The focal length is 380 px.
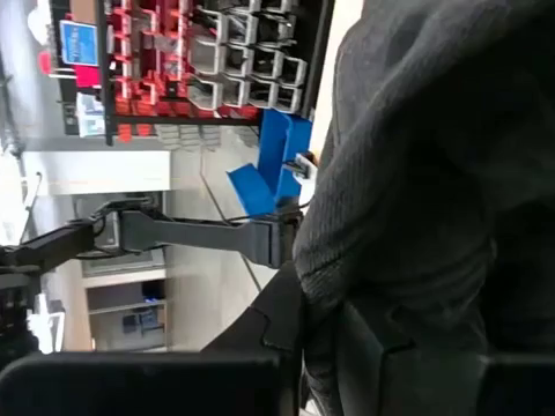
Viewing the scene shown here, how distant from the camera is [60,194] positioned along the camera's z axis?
16.586 feet

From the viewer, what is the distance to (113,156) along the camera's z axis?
17.093ft

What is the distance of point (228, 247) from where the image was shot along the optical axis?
58.9cm

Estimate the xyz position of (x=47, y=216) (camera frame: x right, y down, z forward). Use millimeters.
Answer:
(-3142, 120, 5028)

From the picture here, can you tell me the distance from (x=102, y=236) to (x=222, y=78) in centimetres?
159.5

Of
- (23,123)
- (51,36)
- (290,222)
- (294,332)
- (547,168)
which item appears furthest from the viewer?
(23,123)

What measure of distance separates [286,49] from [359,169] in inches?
86.82

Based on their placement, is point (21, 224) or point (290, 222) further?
point (21, 224)

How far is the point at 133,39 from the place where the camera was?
183.5 centimetres

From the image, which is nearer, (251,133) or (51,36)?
(251,133)

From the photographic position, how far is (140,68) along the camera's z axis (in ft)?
6.462

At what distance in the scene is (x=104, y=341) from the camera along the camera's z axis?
204.49 inches

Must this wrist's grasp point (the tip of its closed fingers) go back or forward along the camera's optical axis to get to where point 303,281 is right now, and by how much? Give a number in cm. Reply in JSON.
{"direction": "back", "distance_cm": 2.5}

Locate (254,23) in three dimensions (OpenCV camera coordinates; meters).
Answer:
(-0.116, -0.949, 1.912)

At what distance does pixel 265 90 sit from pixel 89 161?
12.642 ft

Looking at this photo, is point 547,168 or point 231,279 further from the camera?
point 231,279

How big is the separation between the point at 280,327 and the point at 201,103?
217.0 cm

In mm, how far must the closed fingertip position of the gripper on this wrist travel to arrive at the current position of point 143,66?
2157

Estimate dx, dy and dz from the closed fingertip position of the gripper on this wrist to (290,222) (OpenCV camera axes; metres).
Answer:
(0.011, 0.003, 0.464)

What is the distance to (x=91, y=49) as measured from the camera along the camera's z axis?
1760mm

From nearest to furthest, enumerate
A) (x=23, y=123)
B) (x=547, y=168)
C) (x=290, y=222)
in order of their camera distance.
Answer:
(x=547, y=168), (x=290, y=222), (x=23, y=123)

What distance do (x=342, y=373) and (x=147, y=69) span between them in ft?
7.205

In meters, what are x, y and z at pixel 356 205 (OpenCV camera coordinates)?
(0.017, -0.001, 0.078)

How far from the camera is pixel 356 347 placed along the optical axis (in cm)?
7.1

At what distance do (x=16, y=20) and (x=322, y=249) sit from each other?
5331mm

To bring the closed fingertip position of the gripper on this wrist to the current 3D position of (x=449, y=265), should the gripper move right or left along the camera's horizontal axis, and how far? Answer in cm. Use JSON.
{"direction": "right", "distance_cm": 3.2}

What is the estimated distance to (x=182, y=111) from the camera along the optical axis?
96.22 inches
